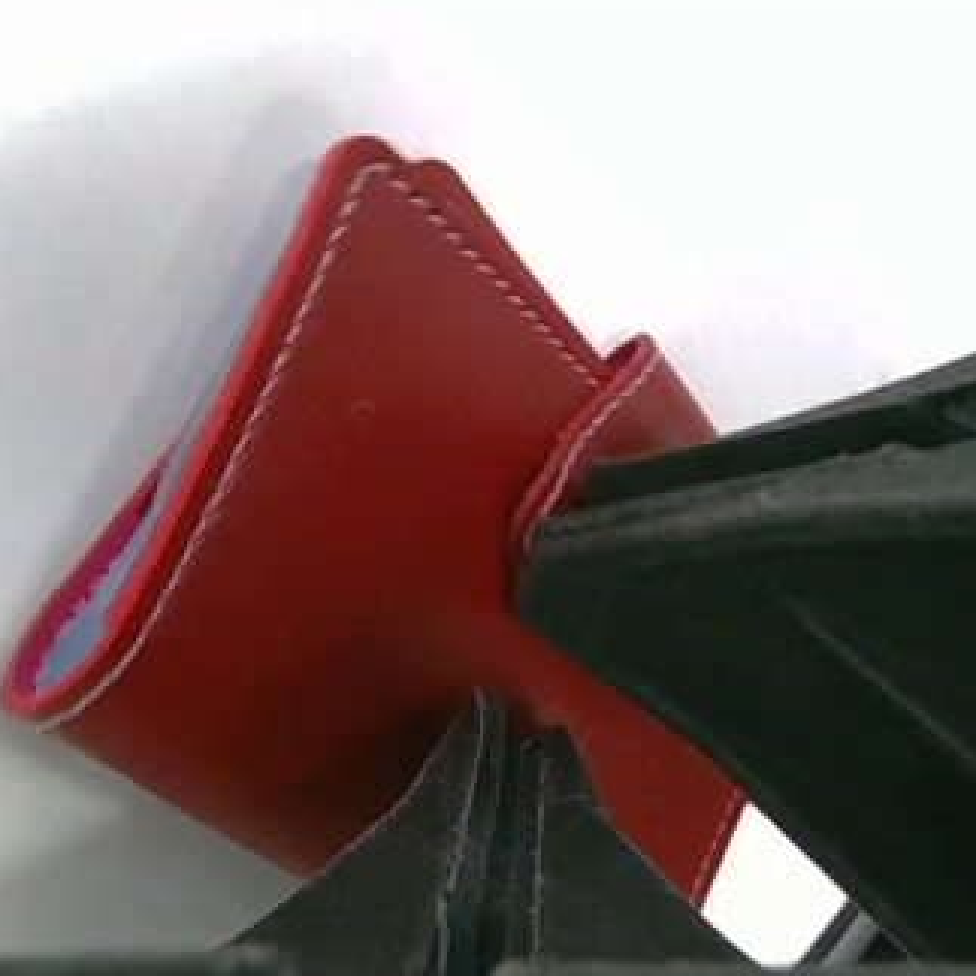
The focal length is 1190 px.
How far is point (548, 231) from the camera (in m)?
0.160
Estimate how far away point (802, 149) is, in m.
0.193
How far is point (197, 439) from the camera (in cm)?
12.0
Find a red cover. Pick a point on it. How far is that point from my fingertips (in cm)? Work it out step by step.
Where the fingertips would meet: pixel (525, 753), depth ≈ 14.9 cm
Red cover: pixel (270, 636), depth ≈ 12.5 cm
Forward = object depth − fingertip depth = 12.5 − 14.9 = -2.4 cm
Right of the fingertips ≈ -2.6 cm
Down from the fingertips ≈ -1.5 cm
Straight-line distance = √(forward² + right² + down²) = √((-2.4)² + (-2.6)² + (-1.5)²) = 3.8 cm
